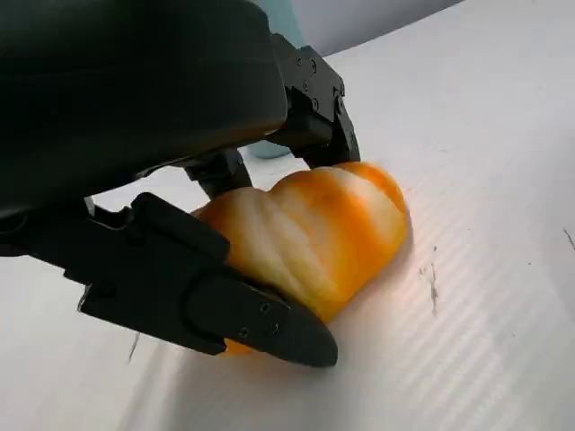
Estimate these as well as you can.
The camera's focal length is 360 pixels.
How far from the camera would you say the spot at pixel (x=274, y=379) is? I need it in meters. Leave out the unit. 0.128
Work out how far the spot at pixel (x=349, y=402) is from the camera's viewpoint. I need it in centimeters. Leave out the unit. 11.1
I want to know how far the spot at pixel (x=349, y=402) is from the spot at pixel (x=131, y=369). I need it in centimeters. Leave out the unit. 11.1
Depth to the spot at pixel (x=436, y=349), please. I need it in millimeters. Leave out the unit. 109
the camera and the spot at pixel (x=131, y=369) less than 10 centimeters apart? no
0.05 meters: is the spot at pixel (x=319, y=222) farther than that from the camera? yes
